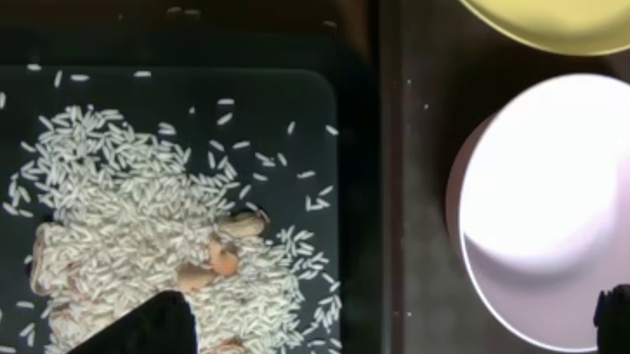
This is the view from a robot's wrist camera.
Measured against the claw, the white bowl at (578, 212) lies right.
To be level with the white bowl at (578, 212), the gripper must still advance 169 mm.
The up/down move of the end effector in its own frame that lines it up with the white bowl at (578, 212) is 99 mm down.
